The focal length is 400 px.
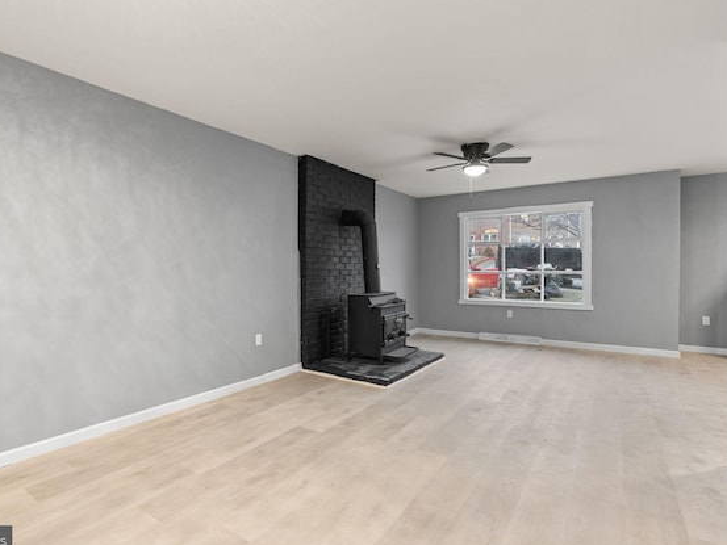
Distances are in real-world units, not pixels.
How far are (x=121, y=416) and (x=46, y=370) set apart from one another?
24.7 inches

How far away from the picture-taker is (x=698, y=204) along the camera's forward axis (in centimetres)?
566

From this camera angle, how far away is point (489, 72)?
2675 millimetres

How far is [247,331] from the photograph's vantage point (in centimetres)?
383

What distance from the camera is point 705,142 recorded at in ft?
13.8

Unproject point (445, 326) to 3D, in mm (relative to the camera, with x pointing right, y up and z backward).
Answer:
(1403, -941, -7021)

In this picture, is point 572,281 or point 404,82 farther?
point 572,281

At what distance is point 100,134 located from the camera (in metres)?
2.72

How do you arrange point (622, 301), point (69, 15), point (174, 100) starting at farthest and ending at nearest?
point (622, 301), point (174, 100), point (69, 15)

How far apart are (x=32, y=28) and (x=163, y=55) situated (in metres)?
0.64

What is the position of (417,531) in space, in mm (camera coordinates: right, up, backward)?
(232, -1131, -1747)

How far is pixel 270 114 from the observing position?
10.8 ft

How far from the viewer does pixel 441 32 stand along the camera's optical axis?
2.20 m

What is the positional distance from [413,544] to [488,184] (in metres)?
5.36

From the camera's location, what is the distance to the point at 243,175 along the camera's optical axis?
3820 millimetres

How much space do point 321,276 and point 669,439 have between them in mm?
3360

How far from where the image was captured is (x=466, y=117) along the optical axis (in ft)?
11.3

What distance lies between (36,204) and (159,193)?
842 millimetres

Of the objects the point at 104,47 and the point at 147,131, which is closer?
the point at 104,47

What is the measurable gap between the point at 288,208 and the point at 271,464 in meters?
2.75

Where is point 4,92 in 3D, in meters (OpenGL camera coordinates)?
(-2.13, 1.07, -2.26)

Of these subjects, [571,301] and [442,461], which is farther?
[571,301]

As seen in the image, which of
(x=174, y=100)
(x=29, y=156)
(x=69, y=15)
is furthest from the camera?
(x=174, y=100)
